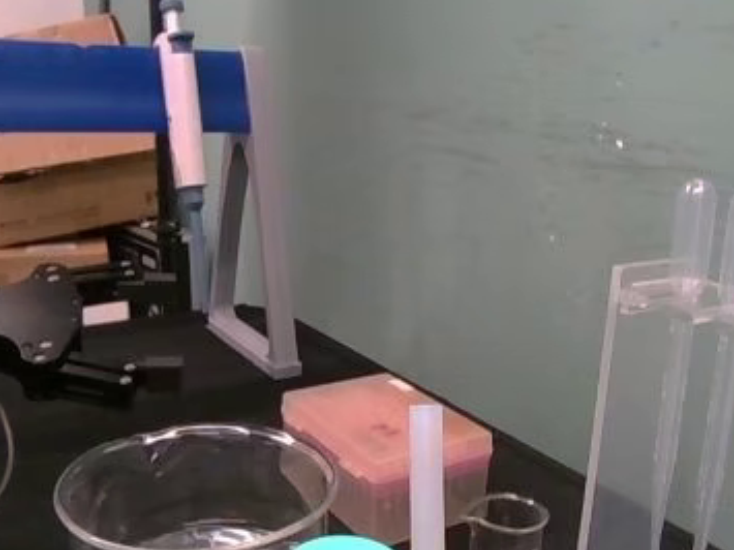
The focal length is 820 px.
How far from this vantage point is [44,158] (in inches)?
69.75

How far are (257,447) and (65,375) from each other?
0.452ft

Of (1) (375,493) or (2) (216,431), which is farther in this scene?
(1) (375,493)

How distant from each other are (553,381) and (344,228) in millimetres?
488

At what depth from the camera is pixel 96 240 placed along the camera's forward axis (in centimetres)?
187.6

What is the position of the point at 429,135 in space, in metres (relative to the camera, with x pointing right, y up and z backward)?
(0.082, 0.183, -1.084)

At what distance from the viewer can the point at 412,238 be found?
114.3cm

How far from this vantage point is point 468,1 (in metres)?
0.99

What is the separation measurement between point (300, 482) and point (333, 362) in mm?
432

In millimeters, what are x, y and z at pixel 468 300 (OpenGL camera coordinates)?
(130, -34, -1047)

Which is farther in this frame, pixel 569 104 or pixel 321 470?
pixel 569 104

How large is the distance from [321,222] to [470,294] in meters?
0.39

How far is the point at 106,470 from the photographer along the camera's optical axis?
0.29 m

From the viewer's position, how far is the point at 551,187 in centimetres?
90.1

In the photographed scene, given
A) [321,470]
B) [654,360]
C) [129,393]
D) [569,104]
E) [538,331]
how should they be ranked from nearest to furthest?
[321,470]
[654,360]
[129,393]
[569,104]
[538,331]

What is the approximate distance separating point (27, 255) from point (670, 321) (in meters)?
1.68

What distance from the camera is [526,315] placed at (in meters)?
0.96

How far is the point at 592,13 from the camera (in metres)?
0.83

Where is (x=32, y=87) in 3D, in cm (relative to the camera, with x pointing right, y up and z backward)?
(-24.4, 13.6, -60.1)

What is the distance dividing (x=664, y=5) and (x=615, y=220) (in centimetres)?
20.7

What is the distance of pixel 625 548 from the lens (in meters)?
0.33

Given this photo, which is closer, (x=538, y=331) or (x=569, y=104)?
(x=569, y=104)

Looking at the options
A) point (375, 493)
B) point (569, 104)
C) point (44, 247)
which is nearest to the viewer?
point (375, 493)
